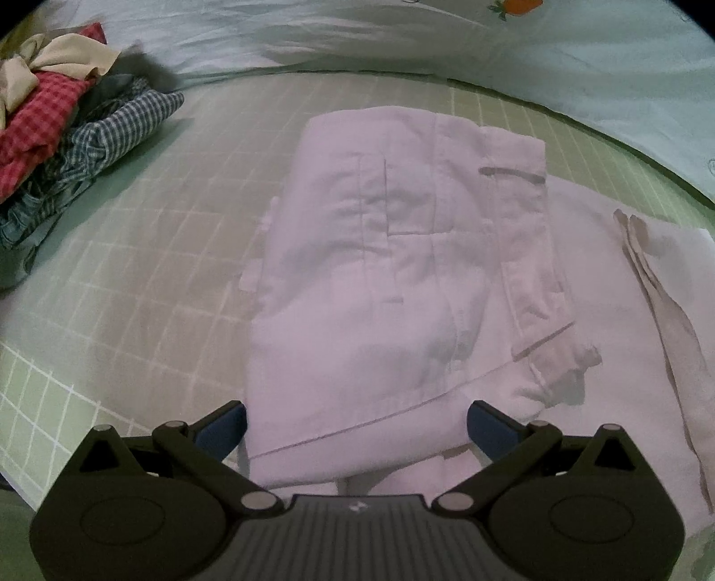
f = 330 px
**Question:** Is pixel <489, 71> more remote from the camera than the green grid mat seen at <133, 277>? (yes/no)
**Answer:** yes

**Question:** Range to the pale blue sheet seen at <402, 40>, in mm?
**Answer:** 339 millimeters

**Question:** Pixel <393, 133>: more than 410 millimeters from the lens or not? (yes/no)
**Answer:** no

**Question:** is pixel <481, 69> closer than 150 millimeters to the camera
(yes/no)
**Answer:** no

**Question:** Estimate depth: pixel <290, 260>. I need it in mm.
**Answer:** 176 millimeters

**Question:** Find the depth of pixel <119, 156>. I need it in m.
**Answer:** 0.276 meters

